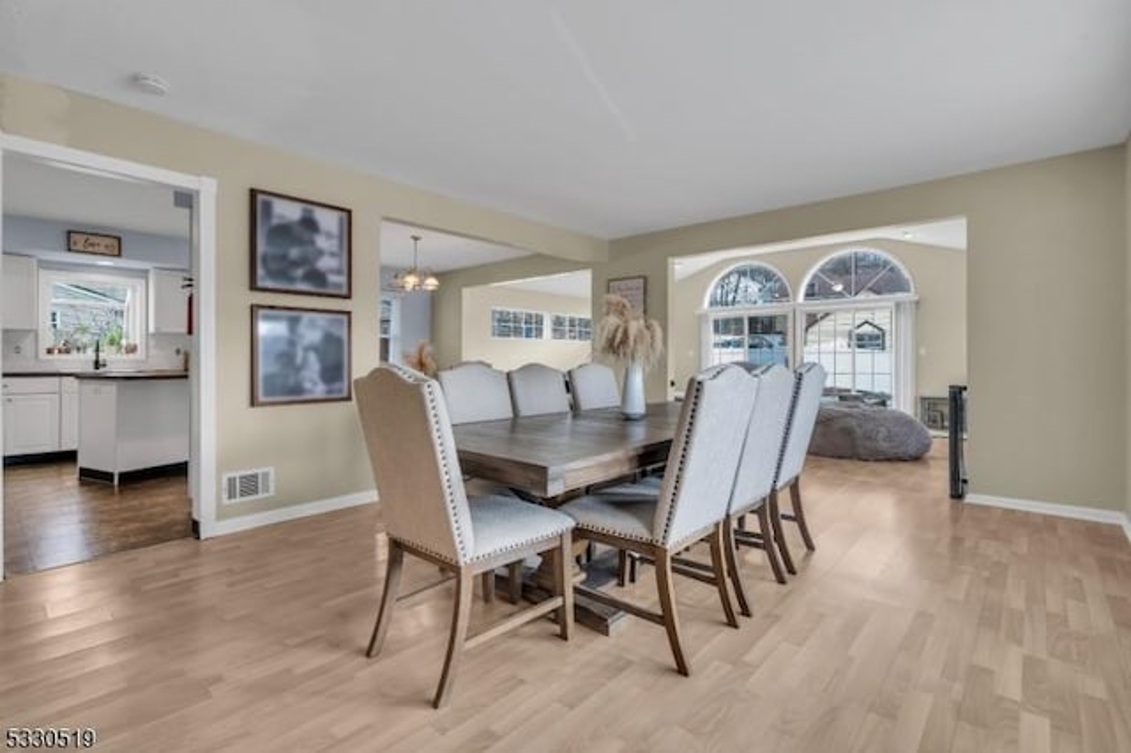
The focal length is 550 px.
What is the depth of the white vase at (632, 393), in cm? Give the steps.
Edges: (632, 360), (635, 420)
Real span ≈ 30.9 cm
Span in pixels = √((635 - 632)² + (420 - 360)²) = 60 px
Depth = focal length · real span / span in pixels = 550 · 30.9 / 60 = 283.2 cm
